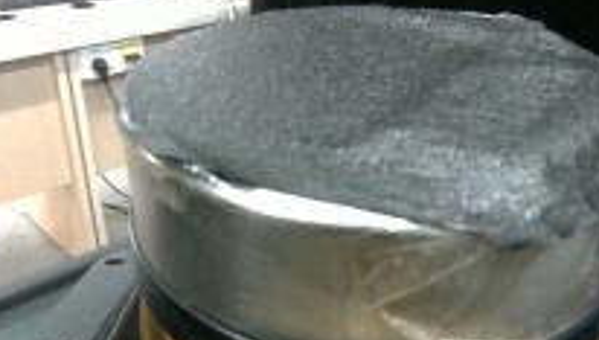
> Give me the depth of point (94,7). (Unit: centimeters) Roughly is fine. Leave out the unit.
168
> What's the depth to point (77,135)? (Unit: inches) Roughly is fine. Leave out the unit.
64
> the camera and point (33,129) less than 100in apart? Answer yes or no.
yes
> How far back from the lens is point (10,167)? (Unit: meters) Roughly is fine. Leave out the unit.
1.54
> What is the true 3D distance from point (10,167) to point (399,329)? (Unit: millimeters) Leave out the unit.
1646
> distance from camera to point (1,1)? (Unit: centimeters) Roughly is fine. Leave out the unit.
168
